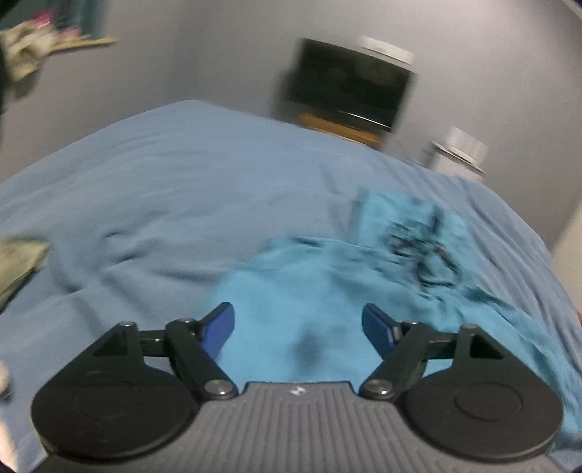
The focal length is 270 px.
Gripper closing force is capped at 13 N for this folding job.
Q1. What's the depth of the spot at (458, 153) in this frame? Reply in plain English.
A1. I'd say 1706 millimeters.

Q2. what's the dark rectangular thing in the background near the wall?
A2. It looks like a dark screen, probably a TV or monitor.

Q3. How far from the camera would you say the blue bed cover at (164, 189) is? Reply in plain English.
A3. About 465 millimeters from the camera.

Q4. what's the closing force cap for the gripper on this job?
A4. The closing force is capped at 13 N.

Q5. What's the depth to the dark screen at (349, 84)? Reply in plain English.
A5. Approximately 1585 millimeters.

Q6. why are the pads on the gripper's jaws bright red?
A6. They aren't red, the pads on the jaws are blue.

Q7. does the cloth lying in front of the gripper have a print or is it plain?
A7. plain, no visible print

